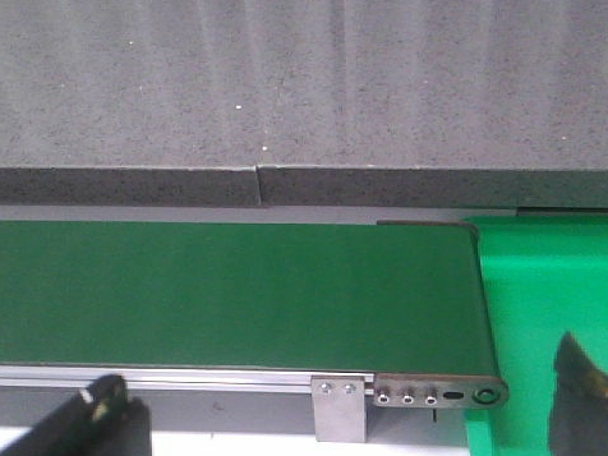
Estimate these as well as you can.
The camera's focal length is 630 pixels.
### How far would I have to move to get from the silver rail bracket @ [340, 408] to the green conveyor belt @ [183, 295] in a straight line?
13.6 cm.

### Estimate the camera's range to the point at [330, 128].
57.6 cm.

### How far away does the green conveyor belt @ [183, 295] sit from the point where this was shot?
44.8 cm.

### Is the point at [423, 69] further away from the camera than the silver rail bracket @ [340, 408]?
Yes.

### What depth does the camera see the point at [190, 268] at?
46.9 cm.

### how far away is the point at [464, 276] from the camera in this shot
44.5 cm.

